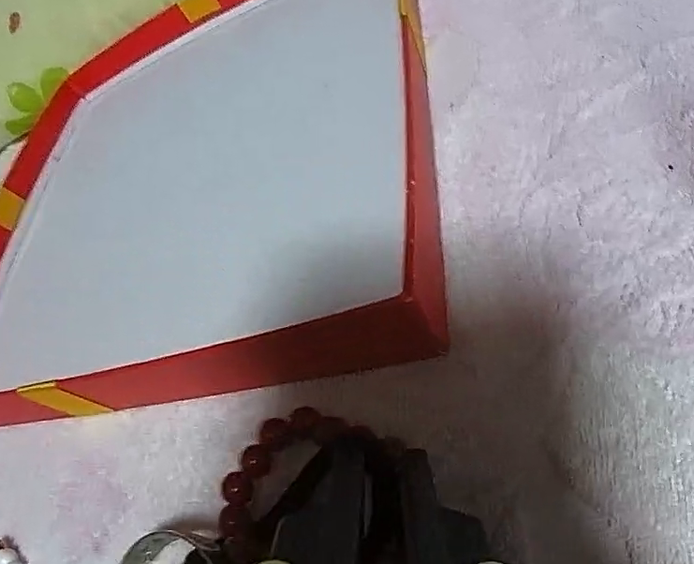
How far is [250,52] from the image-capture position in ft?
0.96

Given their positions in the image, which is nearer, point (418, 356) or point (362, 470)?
point (362, 470)

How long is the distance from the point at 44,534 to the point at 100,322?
91 mm

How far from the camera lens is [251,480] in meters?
0.15

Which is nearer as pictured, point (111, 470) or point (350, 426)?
point (350, 426)

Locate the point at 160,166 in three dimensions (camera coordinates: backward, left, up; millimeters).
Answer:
(-269, 92, 57)

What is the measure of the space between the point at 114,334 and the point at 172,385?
2.24 inches

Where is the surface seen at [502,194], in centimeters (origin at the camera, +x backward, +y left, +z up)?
(-17.7, -4.9, 2.8)

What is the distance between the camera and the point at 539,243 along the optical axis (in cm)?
16.1

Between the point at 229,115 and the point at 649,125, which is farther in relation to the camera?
the point at 229,115

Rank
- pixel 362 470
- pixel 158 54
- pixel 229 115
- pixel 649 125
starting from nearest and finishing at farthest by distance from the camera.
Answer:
pixel 362 470, pixel 649 125, pixel 229 115, pixel 158 54

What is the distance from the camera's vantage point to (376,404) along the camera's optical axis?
15.5 centimetres

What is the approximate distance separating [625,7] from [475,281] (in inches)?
5.72

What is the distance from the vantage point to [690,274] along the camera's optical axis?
5.28 inches

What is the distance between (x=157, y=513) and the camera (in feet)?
0.55

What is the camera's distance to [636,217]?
0.15 meters

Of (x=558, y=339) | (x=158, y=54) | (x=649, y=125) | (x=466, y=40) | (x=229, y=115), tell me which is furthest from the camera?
(x=158, y=54)

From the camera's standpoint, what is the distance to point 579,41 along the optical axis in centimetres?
20.1

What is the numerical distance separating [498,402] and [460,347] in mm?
20

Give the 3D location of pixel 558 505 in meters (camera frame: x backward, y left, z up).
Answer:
(-0.119, -0.048, -0.051)

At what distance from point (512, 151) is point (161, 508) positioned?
16.5 cm

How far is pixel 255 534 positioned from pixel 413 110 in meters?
0.14

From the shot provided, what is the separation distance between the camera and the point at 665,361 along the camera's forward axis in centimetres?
12.5
